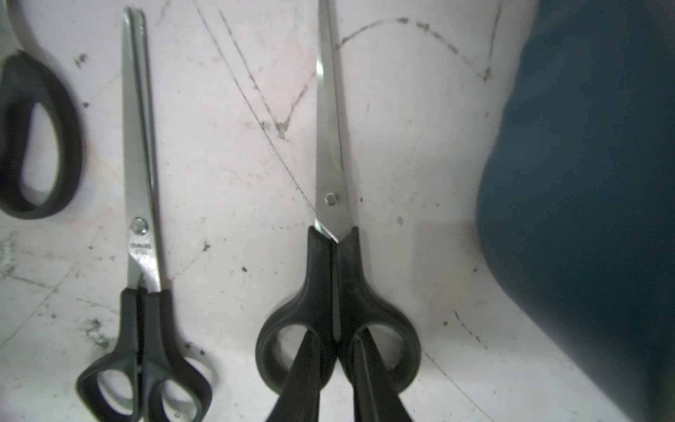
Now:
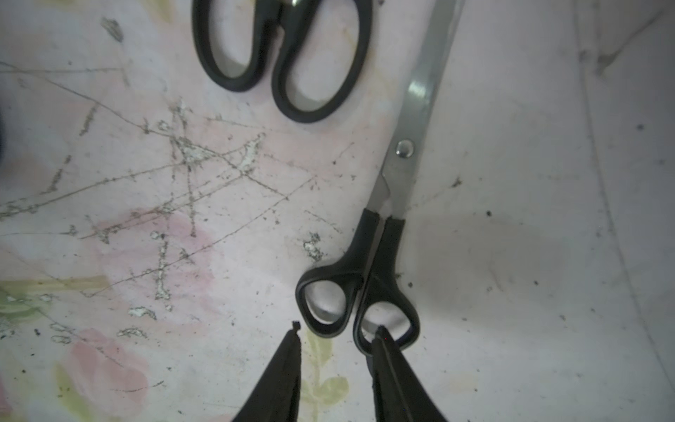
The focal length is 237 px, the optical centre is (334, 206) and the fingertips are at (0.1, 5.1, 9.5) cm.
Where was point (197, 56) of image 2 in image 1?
out of view
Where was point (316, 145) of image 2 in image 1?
[68, 234]
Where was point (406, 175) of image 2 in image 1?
[150, 249]
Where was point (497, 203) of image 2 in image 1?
[248, 258]
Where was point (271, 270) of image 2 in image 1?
[62, 368]
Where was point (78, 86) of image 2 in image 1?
out of view
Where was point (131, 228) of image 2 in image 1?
out of view
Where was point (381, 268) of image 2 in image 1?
[153, 345]
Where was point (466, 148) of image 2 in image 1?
[202, 214]
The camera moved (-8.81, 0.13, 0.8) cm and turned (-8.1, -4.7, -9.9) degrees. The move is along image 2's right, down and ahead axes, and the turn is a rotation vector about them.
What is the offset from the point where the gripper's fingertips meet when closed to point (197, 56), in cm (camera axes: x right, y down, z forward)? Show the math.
Match in image 1: out of view, so can't triangulate
Depth by eye ≈ 8.8 cm
Right of the camera ≈ -5.1 cm
Down from the camera ≈ -5.2 cm
From the fingertips = (right, down, depth) − fingertips = (-5.1, -5.2, 8.8) − (0.1, 5.1, 9.5) = (-5.2, -10.3, -0.7) cm
If I closed now, would that point be between the fingertips? no
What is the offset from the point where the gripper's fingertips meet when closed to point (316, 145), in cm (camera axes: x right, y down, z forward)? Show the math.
Match in image 1: (68, 234)
Lens distortion: small
With the camera's turn undone = (68, 234) rotated by (8.1, 4.7, 9.9) degrees = (109, 159)
Disparity in x = 109 − 316 = -207 px
Pixels from centre = 109 − 334 = -225 px
Depth = (focal length × move right − pixels from centre × move ahead) / disparity = (237 × (-8.81) − (-225) × 0.8) / (-207) = (-2087.97 − (-180)) / (-207) = -1907.97 / (-207) = 9.2 cm
Right of the camera ≈ -0.7 cm
Down from the camera ≈ -2.2 cm
From the fingertips = (right, down, depth) − fingertips = (-0.7, -2.2, 9.2) − (0.1, 5.1, 9.5) = (-0.8, -7.3, -0.3) cm
If I closed now, would that point be between the fingertips? no
